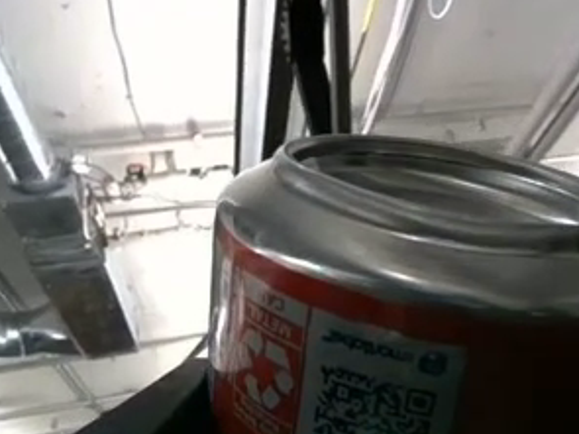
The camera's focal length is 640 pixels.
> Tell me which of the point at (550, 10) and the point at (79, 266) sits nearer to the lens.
the point at (550, 10)
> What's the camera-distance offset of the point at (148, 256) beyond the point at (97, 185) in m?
about 0.57 meters
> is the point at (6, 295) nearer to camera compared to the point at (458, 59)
no
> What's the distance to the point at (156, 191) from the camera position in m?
about 3.15 meters
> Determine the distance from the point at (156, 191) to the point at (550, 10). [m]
about 1.92 meters
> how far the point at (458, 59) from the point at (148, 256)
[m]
about 1.92 meters
